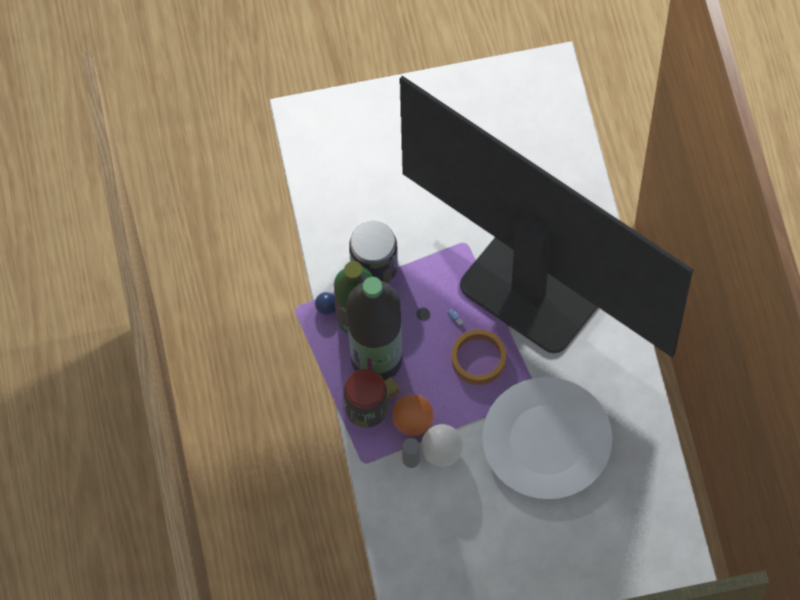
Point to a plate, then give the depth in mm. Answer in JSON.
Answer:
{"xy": [547, 438], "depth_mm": 4454}

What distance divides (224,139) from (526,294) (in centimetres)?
133.5

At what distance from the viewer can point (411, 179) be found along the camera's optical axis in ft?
14.874

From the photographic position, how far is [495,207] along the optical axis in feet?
14.392

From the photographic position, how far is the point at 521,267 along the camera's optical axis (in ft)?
14.586

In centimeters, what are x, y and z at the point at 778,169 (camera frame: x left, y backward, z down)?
(-80.6, -563.1, -27.8)

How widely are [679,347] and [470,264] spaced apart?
88.1 centimetres

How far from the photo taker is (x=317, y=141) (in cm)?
468.9

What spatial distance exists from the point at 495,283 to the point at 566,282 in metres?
0.165

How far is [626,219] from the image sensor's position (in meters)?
5.590

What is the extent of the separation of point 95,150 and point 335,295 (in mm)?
1391

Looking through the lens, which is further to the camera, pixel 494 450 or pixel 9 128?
pixel 9 128

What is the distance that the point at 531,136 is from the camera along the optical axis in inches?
184.54

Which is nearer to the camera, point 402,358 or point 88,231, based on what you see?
point 402,358

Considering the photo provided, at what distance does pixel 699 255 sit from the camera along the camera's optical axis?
16.148 feet

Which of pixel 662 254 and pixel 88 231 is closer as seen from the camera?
pixel 662 254

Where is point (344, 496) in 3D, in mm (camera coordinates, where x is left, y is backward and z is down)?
(112, -5354, 398)

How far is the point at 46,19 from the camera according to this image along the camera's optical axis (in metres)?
5.801

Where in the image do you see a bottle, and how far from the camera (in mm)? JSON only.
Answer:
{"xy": [375, 327], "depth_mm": 4287}
